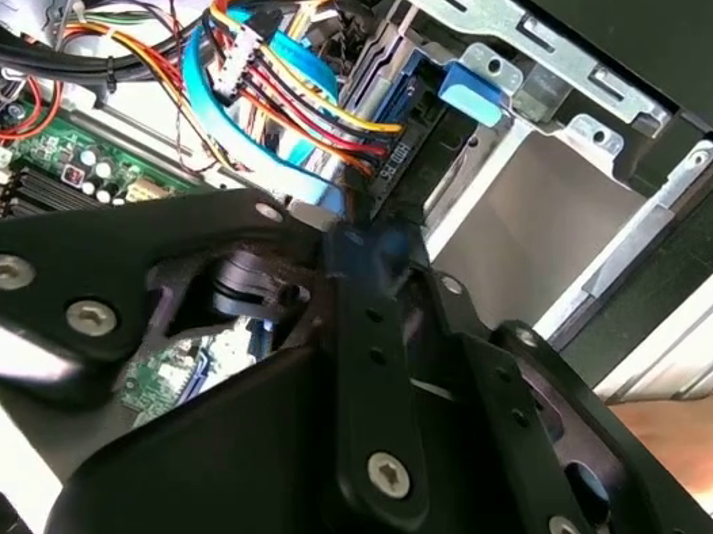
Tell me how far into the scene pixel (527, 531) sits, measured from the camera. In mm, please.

About 66 millimetres.

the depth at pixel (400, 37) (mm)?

About 179 millimetres.

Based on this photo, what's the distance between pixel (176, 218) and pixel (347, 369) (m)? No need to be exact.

About 0.04 metres.

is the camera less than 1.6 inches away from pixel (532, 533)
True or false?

False.

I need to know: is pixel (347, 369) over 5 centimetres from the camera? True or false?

True.

